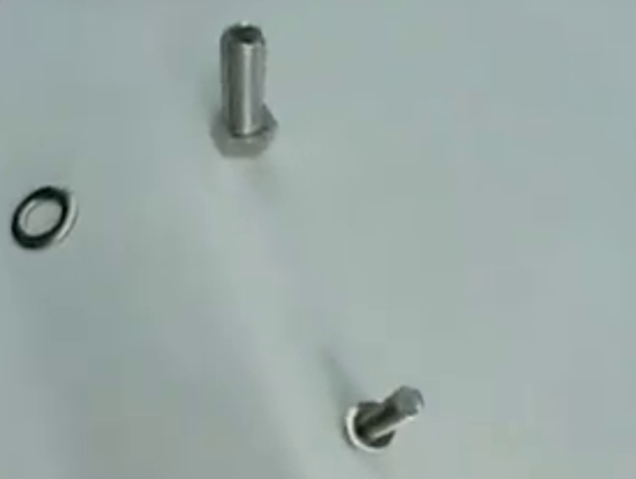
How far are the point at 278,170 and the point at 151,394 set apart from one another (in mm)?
124

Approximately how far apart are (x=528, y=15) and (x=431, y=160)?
0.741 ft

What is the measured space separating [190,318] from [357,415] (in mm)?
81

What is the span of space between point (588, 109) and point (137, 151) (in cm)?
30.1

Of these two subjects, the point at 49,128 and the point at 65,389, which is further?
the point at 49,128

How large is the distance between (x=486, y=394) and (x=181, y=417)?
0.432 feet

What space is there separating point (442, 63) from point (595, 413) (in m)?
0.230

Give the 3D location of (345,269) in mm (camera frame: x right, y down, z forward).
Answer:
(12, 13, 221)

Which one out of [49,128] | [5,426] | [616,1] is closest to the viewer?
[5,426]

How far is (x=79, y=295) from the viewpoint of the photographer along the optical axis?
0.201m

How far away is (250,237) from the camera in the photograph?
22.4 cm

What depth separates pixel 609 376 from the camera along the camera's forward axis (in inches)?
8.38

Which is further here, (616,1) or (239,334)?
(616,1)

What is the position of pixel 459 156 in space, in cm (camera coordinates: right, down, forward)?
(7.8, -4.9, 26.6)

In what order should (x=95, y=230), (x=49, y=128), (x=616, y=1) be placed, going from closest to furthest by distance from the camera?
1. (x=95, y=230)
2. (x=49, y=128)
3. (x=616, y=1)

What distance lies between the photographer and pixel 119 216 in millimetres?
223

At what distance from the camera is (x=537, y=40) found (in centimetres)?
34.8

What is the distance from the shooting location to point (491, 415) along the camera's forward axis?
19.6cm

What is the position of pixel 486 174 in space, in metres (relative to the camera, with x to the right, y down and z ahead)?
(0.093, -0.039, 0.262)

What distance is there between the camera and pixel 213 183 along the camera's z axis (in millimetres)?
237

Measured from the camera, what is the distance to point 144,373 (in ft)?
0.614

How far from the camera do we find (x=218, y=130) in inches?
9.91

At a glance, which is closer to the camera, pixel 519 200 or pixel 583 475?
pixel 583 475
